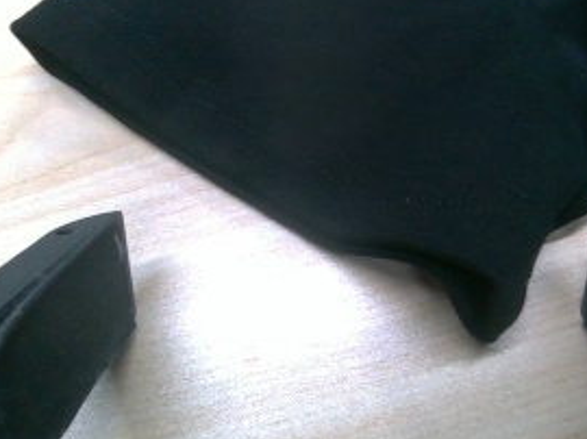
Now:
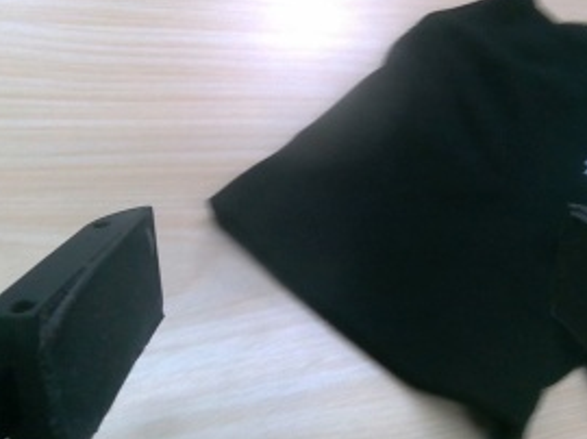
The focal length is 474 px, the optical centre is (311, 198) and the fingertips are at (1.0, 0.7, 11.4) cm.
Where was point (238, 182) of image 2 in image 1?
[66, 2]
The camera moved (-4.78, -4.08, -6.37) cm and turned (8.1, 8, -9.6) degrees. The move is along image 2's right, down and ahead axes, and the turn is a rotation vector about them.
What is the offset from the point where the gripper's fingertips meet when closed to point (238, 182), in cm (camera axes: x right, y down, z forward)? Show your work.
In image 1: (66, 2)
Lens distortion: small
Corrected for the turn = (66, 2) rotated by (-8.1, -8, 9.6) degrees = (25, 20)
Disparity in x = 25 - 238 = -213 px
Pixels from centre = 25 - 311 = -286 px
Depth = (focal length * move right - pixels from centre * move ahead) / disparity = (474 * (-4.78) - (-286) * (-6.37)) / (-213) = (-2265.72 - 1821.82) / (-213) = -4087.54 / (-213) = 19.2 cm
Right of the camera = (x - centre x) * depth / focal length = (238 - 311) * 19.2 / 474 = -3.0 cm
Down from the camera = (y - centre y) * depth / focal length = (182 - 198) * 19.2 / 474 = -0.6 cm
From the fingertips = (right, down, depth) - fingertips = (-3.0, -0.6, 19.2) - (1.0, 0.7, 11.4) = (-4.0, -1.3, 7.8) cm
Would closing now pinch that exact spot? no
